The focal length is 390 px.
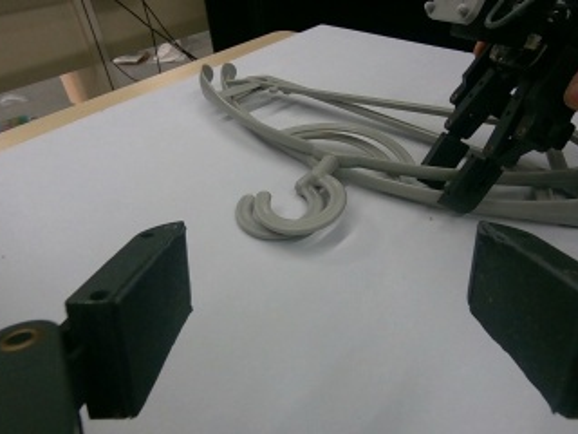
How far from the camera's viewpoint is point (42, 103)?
1952mm

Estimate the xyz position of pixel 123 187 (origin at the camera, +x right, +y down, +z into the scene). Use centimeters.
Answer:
(-13.8, -2.5, 33.0)

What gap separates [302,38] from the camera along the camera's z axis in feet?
1.928

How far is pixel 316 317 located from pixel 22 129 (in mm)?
428

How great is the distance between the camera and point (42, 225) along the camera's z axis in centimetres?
29.8

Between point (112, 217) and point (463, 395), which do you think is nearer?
point (463, 395)

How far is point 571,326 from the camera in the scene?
67 millimetres

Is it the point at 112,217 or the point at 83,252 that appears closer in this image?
the point at 83,252

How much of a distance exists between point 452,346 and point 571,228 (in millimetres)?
138

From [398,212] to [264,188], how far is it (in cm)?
10.7

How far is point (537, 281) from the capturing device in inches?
2.98

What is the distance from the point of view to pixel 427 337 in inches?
8.25

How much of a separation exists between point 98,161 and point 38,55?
1339 mm

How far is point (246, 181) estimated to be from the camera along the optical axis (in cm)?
32.7

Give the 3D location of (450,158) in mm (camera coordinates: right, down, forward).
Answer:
(122, -44, 291)

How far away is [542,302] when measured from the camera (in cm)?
7.4

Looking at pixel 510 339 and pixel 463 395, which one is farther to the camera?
pixel 463 395

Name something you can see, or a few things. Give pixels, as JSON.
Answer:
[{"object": "hangers", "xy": [340, 163]}]
